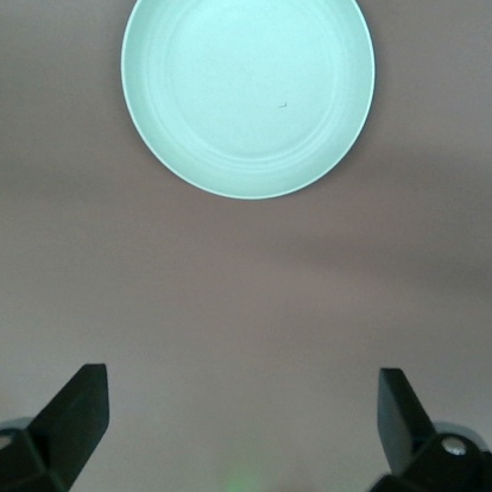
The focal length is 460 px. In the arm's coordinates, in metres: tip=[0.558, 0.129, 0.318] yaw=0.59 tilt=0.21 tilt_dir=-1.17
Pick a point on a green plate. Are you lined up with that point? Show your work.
Green plate: pixel (248, 68)
Spot straight below the gripper: (276, 170)
Error right in the image ≈ -0.025 m
Error up in the image ≈ 0.096 m
Image right, in the arm's axes = (cos(yaw), sin(yaw)) = (cos(0.59), sin(0.59)) = (0.831, 0.556)
Image up, in the arm's axes = (-sin(yaw), cos(yaw)) = (-0.556, 0.831)
Move = error right × image right + error up × image up = -0.025 × (0.831, 0.556) + 0.096 × (-0.556, 0.831) = (-0.074, 0.066) m
Goal = tip + move = (0.558, 0.129) + (-0.074, 0.066) = (0.484, 0.195) m
Distance to move = √((-0.074)² + 0.066²) = 0.099 m
Lined up (within 0.02 m)? 0.099 ≥ 0.02, so no
